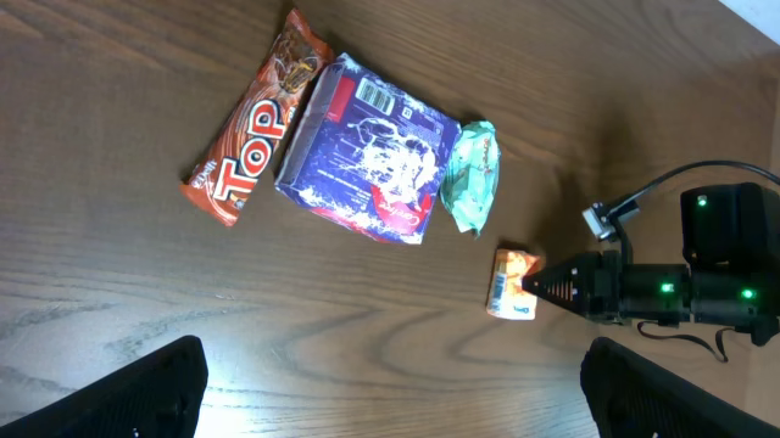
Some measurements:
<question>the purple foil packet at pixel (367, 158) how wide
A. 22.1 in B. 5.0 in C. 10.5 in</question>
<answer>B. 5.0 in</answer>
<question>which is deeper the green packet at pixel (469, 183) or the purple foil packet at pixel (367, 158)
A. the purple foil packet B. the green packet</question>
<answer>B. the green packet</answer>
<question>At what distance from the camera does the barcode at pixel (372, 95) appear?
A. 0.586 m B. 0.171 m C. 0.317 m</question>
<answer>C. 0.317 m</answer>
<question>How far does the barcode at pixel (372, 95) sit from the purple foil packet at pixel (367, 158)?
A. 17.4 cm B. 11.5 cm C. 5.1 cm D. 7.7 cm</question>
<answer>C. 5.1 cm</answer>
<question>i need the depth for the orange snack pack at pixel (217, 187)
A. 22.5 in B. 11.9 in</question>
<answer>B. 11.9 in</answer>
